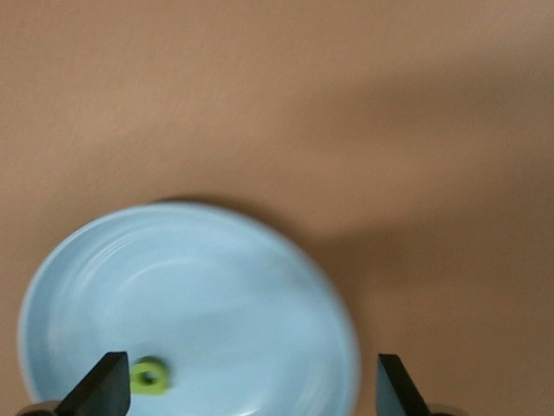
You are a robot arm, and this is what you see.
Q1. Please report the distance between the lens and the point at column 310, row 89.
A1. Roughly 227 mm

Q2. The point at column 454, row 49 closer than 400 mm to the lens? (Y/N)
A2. Y

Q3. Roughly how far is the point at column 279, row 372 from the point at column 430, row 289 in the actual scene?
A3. Roughly 106 mm

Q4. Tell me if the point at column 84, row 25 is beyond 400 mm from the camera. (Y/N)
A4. N

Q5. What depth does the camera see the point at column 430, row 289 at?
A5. Roughly 246 mm

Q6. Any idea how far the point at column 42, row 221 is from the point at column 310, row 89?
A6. Roughly 179 mm

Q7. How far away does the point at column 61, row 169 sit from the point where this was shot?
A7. Roughly 249 mm

